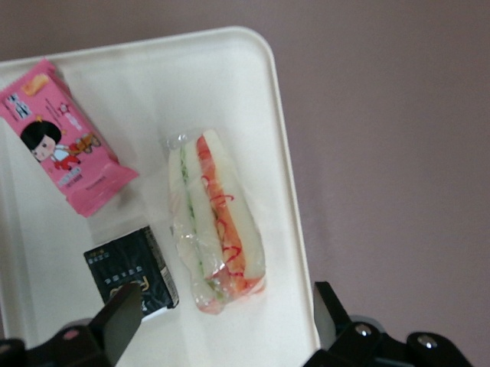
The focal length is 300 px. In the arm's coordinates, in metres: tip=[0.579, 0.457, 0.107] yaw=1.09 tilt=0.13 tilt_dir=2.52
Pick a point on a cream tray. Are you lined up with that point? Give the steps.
Cream tray: pixel (230, 92)
Going straight down, the gripper lands at: (233, 258)
Gap right in the picture ≈ -0.002 m
Gap up in the picture ≈ 0.138 m
Picture right, in the arm's axes = (cos(yaw), sin(yaw)) = (cos(1.09), sin(1.09)) = (0.462, 0.887)
Picture up, in the arm's axes = (-sin(yaw), cos(yaw)) = (-0.887, 0.462)
Move = gap right * picture right + gap up * picture up = -0.002 * (0.462, 0.887) + 0.138 * (-0.887, 0.462) = (-0.123, 0.062) m
Goal = tip + move = (0.579, 0.457) + (-0.123, 0.062) = (0.456, 0.519) m
Length of the move = sqrt((-0.123)^2 + 0.062^2) = 0.138 m
Lined up (within 0.02 m)? 0.138 >= 0.02, so no
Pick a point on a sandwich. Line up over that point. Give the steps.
Sandwich: pixel (217, 229)
Going straight down, the gripper lands at: (233, 258)
Gap right in the picture ≈ -0.011 m
Gap up in the picture ≈ 0.020 m
Picture right, in the arm's axes = (cos(yaw), sin(yaw)) = (cos(1.09), sin(1.09)) = (0.462, 0.887)
Picture up, in the arm's axes = (-sin(yaw), cos(yaw)) = (-0.887, 0.462)
Move = gap right * picture right + gap up * picture up = -0.011 * (0.462, 0.887) + 0.020 * (-0.887, 0.462) = (-0.023, -0.001) m
Goal = tip + move = (0.579, 0.457) + (-0.023, -0.001) = (0.556, 0.456) m
Length of the move = sqrt((-0.023)^2 + (-0.001)^2) = 0.023 m
Already lined up (within 0.02 m)? 0.023 >= 0.02, so no
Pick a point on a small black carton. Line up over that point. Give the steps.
Small black carton: pixel (132, 273)
Going straight down, the gripper lands at: (233, 258)
Gap right in the picture ≈ -0.082 m
Gap up in the picture ≈ -0.017 m
Picture right, in the arm's axes = (cos(yaw), sin(yaw)) = (cos(1.09), sin(1.09)) = (0.462, 0.887)
Picture up, in the arm's axes = (-sin(yaw), cos(yaw)) = (-0.887, 0.462)
Move = gap right * picture right + gap up * picture up = -0.082 * (0.462, 0.887) + (-0.017) * (-0.887, 0.462) = (-0.023, -0.081) m
Goal = tip + move = (0.579, 0.457) + (-0.023, -0.081) = (0.556, 0.376) m
Length of the move = sqrt((-0.023)^2 + (-0.081)^2) = 0.084 m
Already lined up (within 0.02 m)? 0.084 >= 0.02, so no
